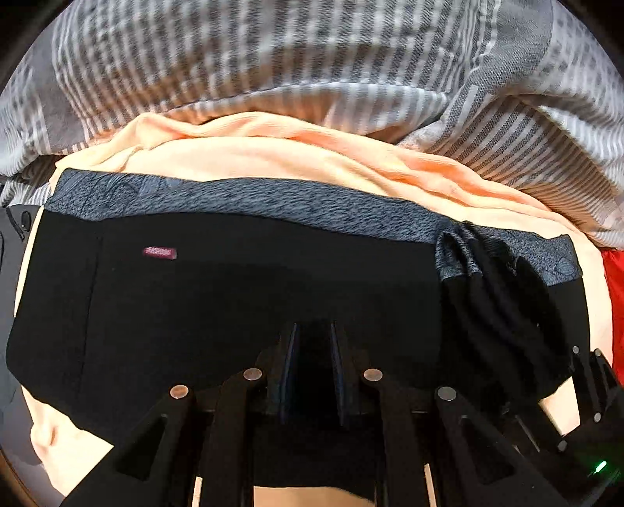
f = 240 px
what depth is the spot at (226, 117) at
Reply in plain English.
Answer: From the lens, the spot at (226, 117) is about 14.8 centimeters away.
Tell me which of the spot at (268, 342) and the spot at (285, 238) is more distant from the lens. Reply in plain English.
Answer: When the spot at (268, 342) and the spot at (285, 238) are compared by camera distance, the farther is the spot at (285, 238).
Ranking the spot at (408, 252) and the spot at (491, 157) by distance from the camera, which comes out farther? Reply in plain English.
Answer: Of the spot at (408, 252) and the spot at (491, 157), the one with the larger depth is the spot at (491, 157).
What's the distance to the spot at (320, 243) from the camera position? Reply in plain English.
Answer: In camera coordinates, the spot at (320, 243) has a depth of 14.3 centimeters.
If I drew a straight line from the spot at (466, 176) to the spot at (408, 252), how long would it be? Reply in plain English.
Answer: Straight-line distance, the spot at (466, 176) to the spot at (408, 252): 10.9 centimeters.
Could you estimate how far the spot at (466, 176) is from the camera? Reply in plain English.
Answer: Seen from the camera, the spot at (466, 176) lies at a depth of 17.5 centimeters.
Estimate how far the spot at (268, 342) lies from the spot at (285, 238) in the physical scene. Reply in plain English.
Answer: Going straight from the spot at (285, 238) to the spot at (268, 342) covers 6.1 centimeters.
